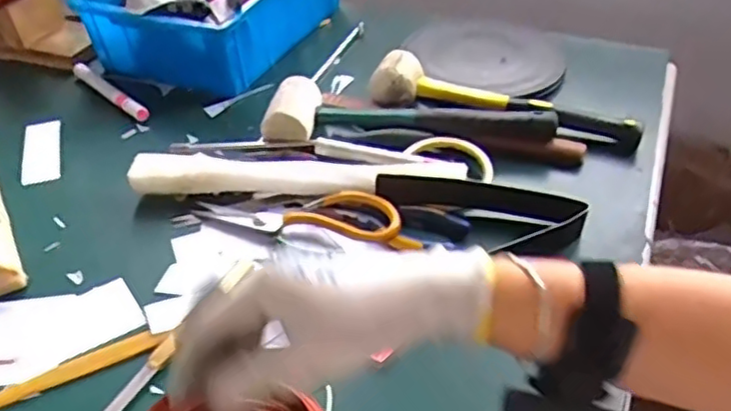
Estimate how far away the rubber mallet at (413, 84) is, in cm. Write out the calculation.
Opposite edges: (373, 73), (642, 128)
Physical size across the view ≈ 28.3 cm
Apparent size = √((642 - 373)² + (128 - 73)²) = 275 px
Focal length ≈ 660 px
Distance from the camera = focal length · physical size / apparent size = 660 · 28.3 / 275 = 67.9 cm
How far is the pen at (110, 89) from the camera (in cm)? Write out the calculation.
Opposite edges: (74, 66), (147, 119)
Physical size across the view ≈ 10.0 cm
Apparent size = √((147 - 74)² + (119 - 66)²) = 90 px
Distance from the camera = focal length · physical size / apparent size = 660 · 10.0 / 90 = 73.3 cm
